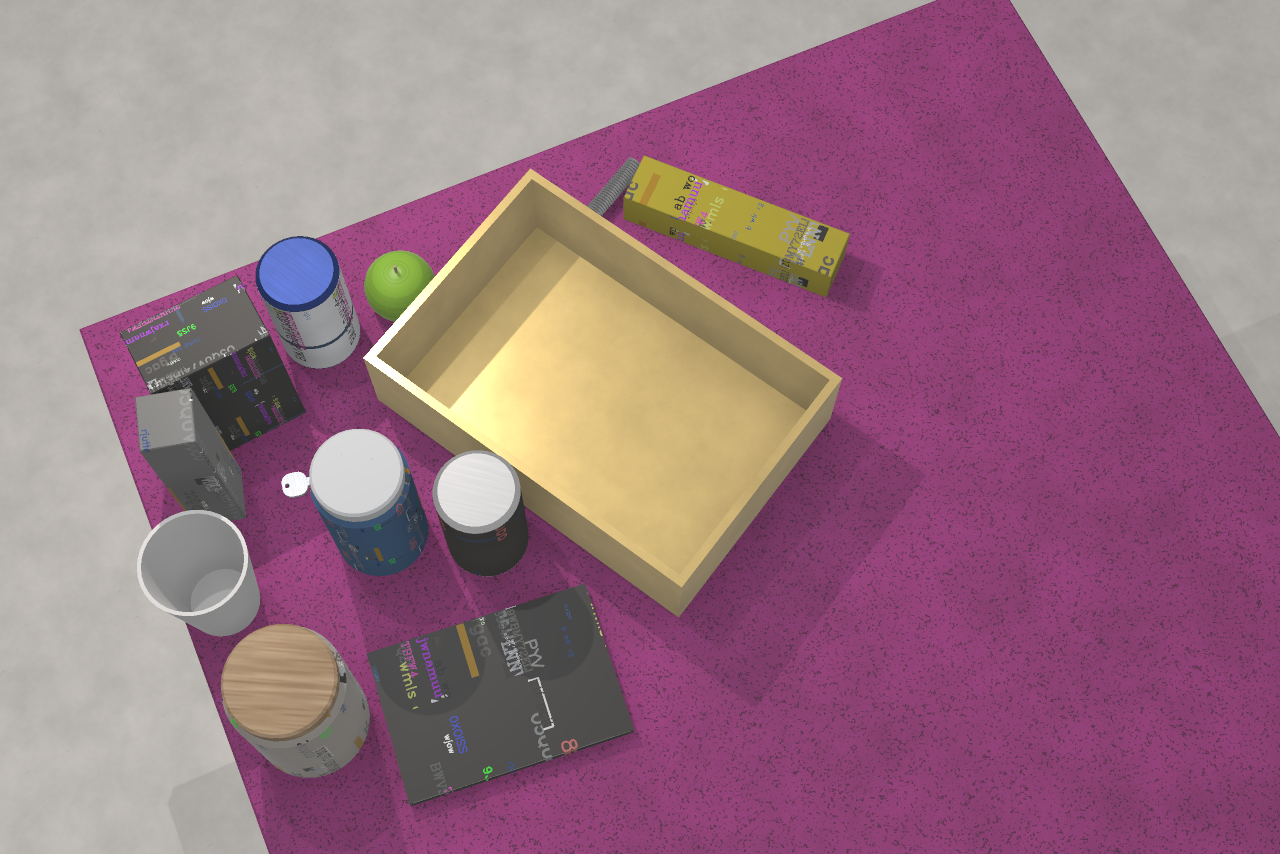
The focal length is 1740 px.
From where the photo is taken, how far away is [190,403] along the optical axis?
1264 mm

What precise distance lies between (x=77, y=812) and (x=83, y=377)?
0.563m

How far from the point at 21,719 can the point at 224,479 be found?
927 millimetres

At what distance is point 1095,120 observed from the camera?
2.416 metres

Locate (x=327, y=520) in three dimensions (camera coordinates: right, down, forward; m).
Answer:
(-0.231, 0.069, 1.287)

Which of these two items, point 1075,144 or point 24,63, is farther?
point 24,63

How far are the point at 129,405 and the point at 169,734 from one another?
0.768m

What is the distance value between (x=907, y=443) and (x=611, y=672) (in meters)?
0.314

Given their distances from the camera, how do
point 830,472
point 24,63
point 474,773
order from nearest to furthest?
1. point 474,773
2. point 830,472
3. point 24,63

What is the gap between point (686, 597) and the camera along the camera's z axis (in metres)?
1.361

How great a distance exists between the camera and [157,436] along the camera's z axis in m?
1.254

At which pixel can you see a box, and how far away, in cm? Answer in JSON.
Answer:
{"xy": [218, 361], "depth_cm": 129.8}

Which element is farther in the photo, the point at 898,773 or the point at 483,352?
the point at 483,352

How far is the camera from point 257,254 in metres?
2.334

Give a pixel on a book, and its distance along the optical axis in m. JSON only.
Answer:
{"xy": [499, 694], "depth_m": 1.355}

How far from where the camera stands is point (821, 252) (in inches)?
57.60

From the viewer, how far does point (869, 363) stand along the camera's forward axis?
4.828 feet

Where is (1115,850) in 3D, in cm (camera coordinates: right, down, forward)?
(36.3, 32.3, 132.7)

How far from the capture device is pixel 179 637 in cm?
214.3
